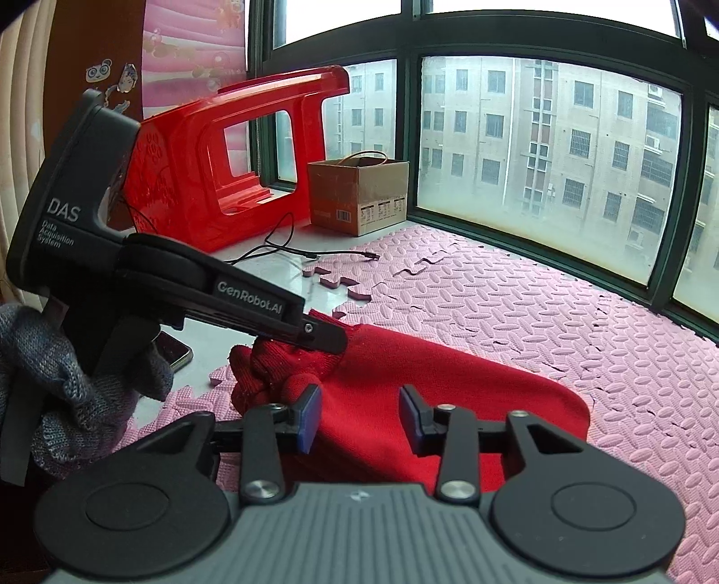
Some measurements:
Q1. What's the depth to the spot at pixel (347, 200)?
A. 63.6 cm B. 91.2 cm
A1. A

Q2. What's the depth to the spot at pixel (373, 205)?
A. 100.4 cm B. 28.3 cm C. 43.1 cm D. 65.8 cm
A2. D

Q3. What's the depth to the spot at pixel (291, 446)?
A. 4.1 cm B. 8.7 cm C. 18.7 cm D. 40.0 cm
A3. B

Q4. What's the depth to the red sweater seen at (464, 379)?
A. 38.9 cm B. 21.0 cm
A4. B

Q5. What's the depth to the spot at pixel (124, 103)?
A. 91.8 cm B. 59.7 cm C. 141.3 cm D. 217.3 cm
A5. B

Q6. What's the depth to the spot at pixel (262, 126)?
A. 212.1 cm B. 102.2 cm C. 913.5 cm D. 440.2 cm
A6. B

